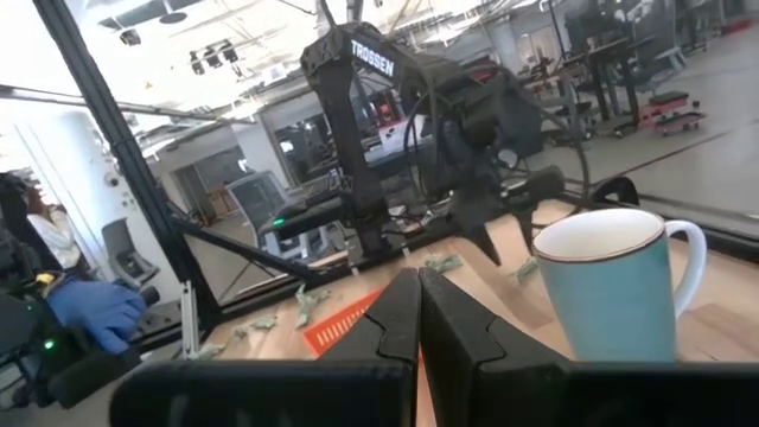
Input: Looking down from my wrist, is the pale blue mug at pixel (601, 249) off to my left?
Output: nope
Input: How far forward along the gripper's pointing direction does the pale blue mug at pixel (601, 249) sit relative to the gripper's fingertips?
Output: Close to 0.154 meters.
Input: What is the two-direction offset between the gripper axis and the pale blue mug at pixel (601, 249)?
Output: You'd move 0.147 meters right and 0.064 meters down.
